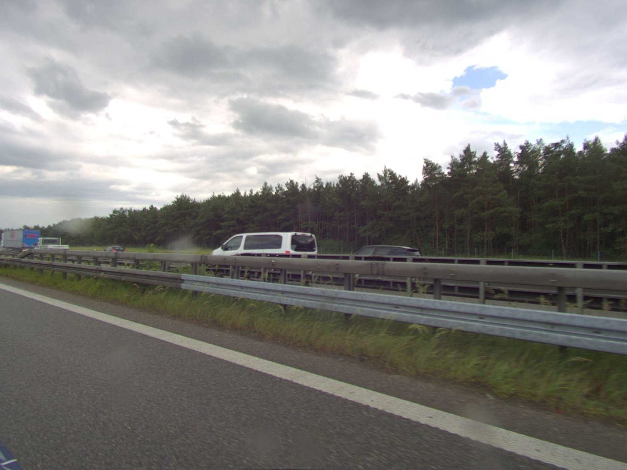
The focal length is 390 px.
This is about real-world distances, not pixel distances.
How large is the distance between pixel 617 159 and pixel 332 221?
122 feet

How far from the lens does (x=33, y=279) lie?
1298cm

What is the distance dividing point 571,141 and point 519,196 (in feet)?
36.9

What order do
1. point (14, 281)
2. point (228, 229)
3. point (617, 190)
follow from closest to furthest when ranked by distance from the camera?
point (14, 281), point (617, 190), point (228, 229)

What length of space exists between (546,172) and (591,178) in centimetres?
1046

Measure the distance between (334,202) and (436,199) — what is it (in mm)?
14093

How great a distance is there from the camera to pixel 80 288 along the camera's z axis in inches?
411

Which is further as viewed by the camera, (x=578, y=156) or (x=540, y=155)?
(x=540, y=155)

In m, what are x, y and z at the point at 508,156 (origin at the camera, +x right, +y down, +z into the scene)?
(25.26, -10.01, 52.68)

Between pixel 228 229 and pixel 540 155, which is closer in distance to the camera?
pixel 540 155

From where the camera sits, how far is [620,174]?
4144cm

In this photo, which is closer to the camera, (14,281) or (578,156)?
(14,281)

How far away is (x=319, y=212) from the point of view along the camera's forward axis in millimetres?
65199

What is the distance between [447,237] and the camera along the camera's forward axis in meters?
56.6

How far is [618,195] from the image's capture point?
1557 inches

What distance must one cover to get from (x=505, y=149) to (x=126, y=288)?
2142 inches

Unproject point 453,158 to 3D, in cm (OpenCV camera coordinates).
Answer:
(1839, -983, 5286)

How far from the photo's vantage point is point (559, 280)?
13.5 feet

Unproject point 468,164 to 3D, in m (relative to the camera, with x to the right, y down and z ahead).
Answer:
(18.69, -8.28, 48.65)

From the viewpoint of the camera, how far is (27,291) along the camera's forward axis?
443 inches

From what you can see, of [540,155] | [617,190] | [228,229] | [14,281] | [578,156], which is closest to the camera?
[14,281]

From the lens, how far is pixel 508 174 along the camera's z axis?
170 ft

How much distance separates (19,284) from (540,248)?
5075 centimetres
